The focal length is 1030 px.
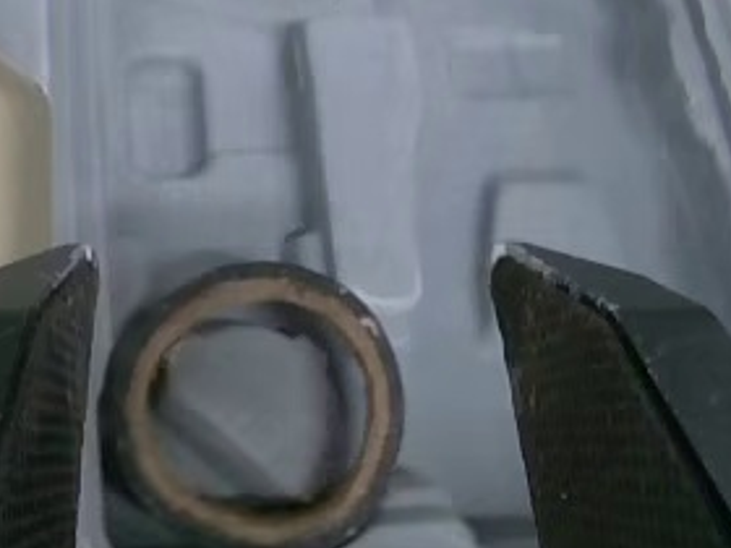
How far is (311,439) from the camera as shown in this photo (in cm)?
15.4

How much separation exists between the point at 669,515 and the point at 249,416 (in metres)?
0.09

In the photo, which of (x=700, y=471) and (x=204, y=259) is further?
(x=204, y=259)

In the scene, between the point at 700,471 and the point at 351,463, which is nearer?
the point at 700,471

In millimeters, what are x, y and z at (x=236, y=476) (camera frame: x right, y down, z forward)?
(-19, 29, 149)

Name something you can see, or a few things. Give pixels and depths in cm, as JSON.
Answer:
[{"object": "tape roll", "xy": [249, 507], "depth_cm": 14.7}]

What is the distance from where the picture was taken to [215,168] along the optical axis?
16.6 centimetres

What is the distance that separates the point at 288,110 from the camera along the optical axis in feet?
0.57

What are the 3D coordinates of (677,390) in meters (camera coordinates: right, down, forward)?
(0.020, 0.007, 0.071)

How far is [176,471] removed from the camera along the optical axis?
0.480 ft

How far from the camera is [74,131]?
0.492ft

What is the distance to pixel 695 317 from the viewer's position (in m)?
0.08

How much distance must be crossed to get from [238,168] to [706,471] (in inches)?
4.48

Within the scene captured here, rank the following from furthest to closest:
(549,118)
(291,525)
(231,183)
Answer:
(549,118)
(231,183)
(291,525)

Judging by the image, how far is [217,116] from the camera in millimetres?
170

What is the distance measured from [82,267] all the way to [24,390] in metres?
0.02

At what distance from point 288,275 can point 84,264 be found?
6.5 centimetres

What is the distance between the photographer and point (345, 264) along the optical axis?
0.541 feet
